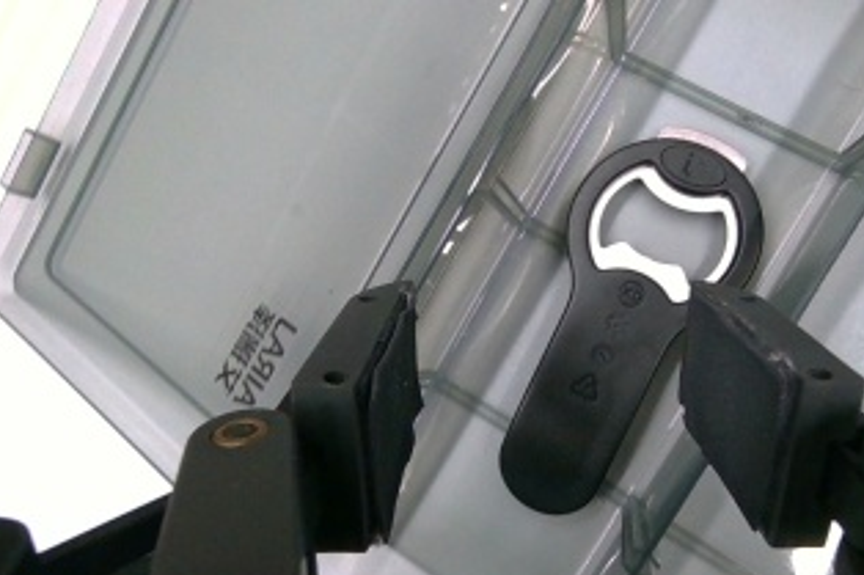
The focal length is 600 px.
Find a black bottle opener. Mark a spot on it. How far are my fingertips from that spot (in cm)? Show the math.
Where the fingertips would meet: at (567, 340), depth ≈ 11.2 cm
Black bottle opener: at (623, 323), depth ≈ 14.1 cm
Ahead = object depth - fingertip depth = 14.1 - 11.2 = 2.9 cm
Right of the fingertips ≈ 1.6 cm
Down from the fingertips ≈ -0.4 cm
Distance = √(ahead² + right² + down²) = √(2.9² + 1.6² + (-0.4)²) = 3.3 cm
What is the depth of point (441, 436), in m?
0.161
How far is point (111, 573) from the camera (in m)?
0.069
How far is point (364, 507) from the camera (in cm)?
8.2
